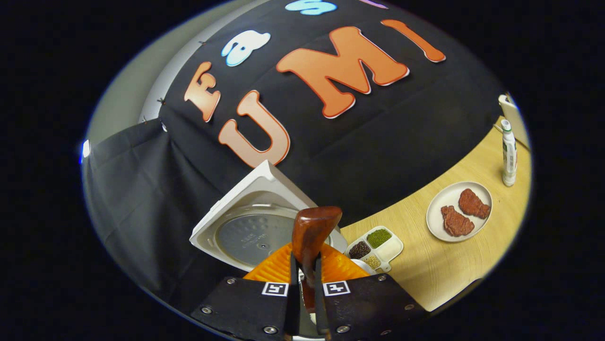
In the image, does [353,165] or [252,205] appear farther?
[353,165]

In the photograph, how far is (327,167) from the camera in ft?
1.907

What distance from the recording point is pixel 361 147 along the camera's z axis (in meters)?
0.498

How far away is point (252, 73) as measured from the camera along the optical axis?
438 millimetres

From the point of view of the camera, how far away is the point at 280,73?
1.367 ft

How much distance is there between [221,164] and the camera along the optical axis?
741mm

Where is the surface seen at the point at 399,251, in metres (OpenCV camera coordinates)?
(0.264, 0.244, 0.305)

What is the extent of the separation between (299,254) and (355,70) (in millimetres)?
530

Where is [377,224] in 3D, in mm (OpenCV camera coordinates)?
(269, 211, 476)

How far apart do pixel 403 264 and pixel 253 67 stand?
879 millimetres

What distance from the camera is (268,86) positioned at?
17.90 inches

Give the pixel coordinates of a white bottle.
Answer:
[508,154]

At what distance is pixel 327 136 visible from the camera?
20.08 inches

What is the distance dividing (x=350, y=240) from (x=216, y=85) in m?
0.950

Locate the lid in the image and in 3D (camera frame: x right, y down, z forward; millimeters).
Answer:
(252, 229), at (-78, 96, 207)

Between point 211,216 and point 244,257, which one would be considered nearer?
point 211,216

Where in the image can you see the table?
(439, 270)

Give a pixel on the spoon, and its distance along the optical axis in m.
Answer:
(312,232), 0.089 m

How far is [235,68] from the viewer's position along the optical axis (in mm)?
437

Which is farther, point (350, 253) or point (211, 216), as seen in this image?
point (350, 253)

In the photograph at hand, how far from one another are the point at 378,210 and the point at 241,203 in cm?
63.8
